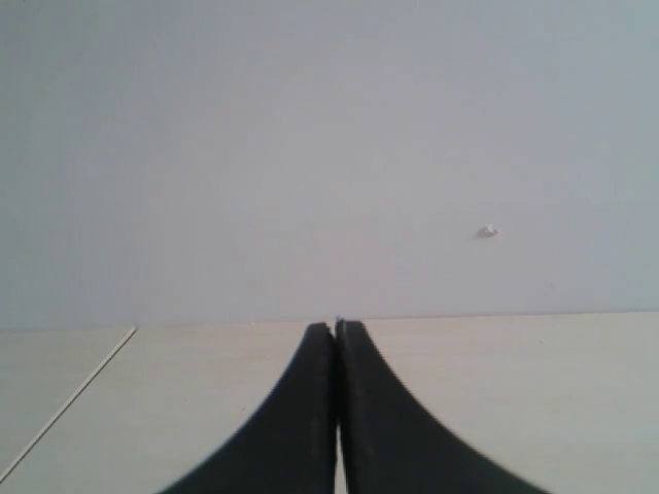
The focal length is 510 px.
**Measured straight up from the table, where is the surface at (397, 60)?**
It's 354mm up.

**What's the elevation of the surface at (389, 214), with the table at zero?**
It's 159mm up.

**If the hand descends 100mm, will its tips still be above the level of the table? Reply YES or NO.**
YES

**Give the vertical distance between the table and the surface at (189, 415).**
Its height is 0mm.

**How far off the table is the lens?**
The camera is at 340mm.

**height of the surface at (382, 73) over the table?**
It's 341mm up.

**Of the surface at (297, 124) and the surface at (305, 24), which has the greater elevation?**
The surface at (305, 24) is higher.

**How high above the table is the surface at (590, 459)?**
Its height is 0mm.

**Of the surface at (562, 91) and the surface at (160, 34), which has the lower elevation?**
It's the surface at (562, 91).

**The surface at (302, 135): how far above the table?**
Its height is 274mm.

